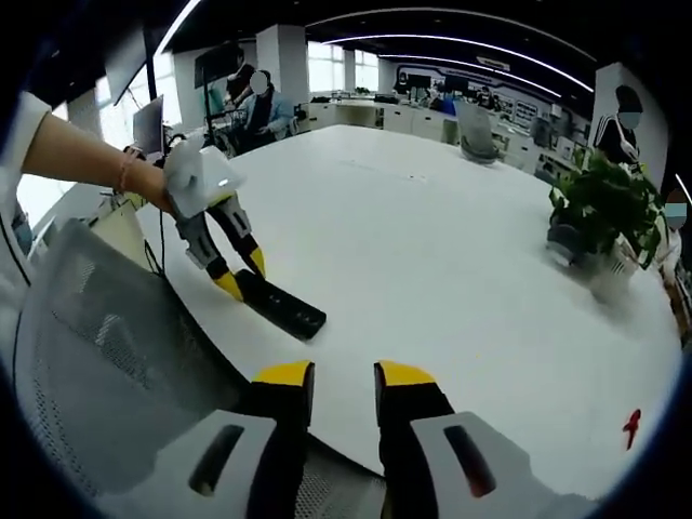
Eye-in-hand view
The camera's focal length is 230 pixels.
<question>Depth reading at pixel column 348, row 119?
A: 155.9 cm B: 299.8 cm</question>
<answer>B</answer>
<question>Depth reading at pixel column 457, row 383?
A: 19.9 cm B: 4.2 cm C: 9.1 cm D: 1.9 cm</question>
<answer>A</answer>
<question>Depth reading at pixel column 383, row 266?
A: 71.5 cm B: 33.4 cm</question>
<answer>B</answer>
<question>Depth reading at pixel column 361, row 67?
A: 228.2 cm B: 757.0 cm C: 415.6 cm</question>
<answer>C</answer>
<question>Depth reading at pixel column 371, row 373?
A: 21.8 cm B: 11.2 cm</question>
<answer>A</answer>
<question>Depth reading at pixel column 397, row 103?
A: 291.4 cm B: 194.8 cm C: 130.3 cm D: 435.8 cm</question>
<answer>A</answer>
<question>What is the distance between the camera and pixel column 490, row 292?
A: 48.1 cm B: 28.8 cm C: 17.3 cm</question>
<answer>B</answer>
